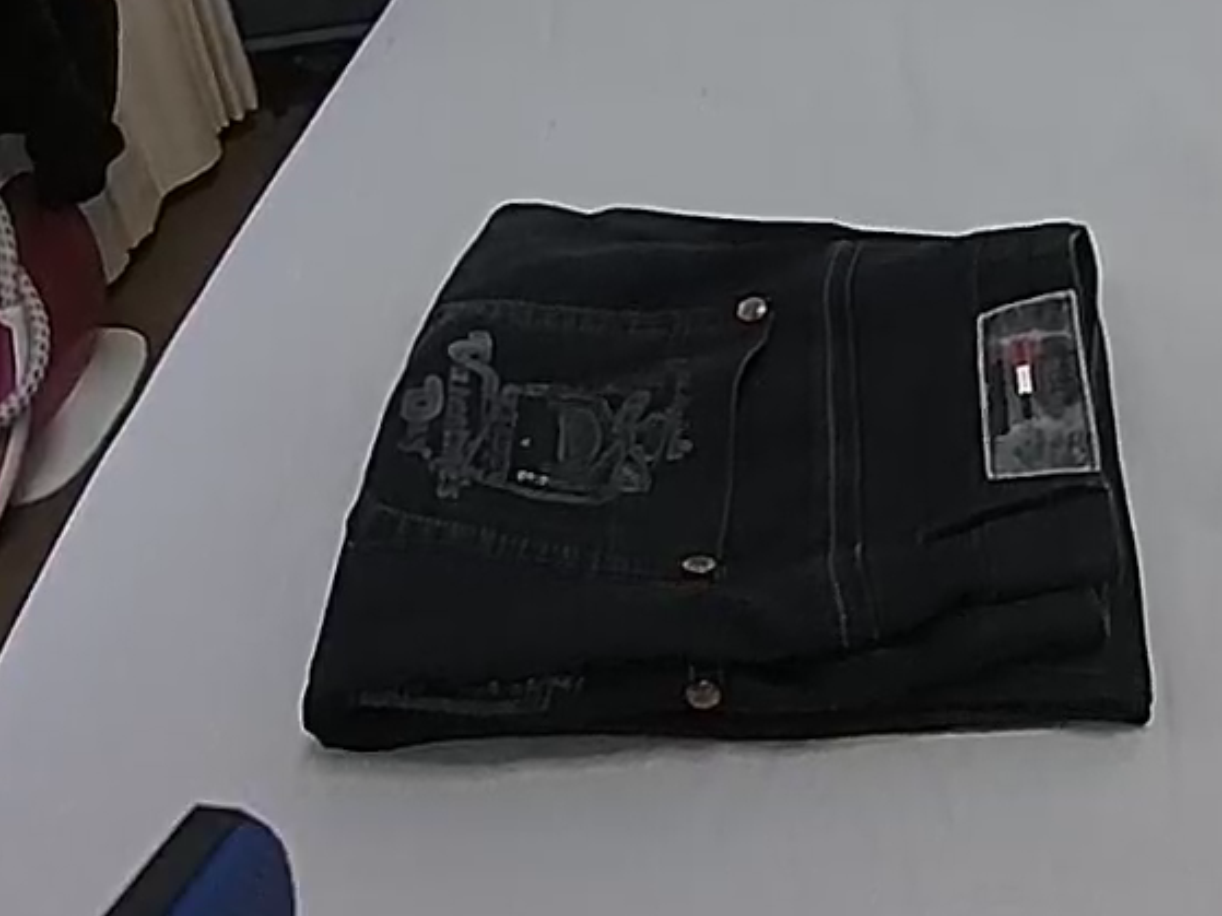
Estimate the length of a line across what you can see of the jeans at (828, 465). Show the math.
Real size ≈ 31.4 cm
Opposite edges: (364, 478), (1118, 458)
Size in the image = sqrt((1118 - 364)^2 + (478 - 458)^2) = 754 px
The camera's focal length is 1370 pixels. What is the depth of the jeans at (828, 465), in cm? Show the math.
Distance from the camera = focal length * real size / size in the image = 1370 * 31.4 / 754 = 57.1 cm
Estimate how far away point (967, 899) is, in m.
0.39
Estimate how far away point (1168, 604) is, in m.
0.47
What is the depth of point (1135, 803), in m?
0.41
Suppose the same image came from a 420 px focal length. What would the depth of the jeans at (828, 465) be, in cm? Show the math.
Distance from the camera = focal length * real size / size in the image = 420 * 31.4 / 754 = 17.5 cm
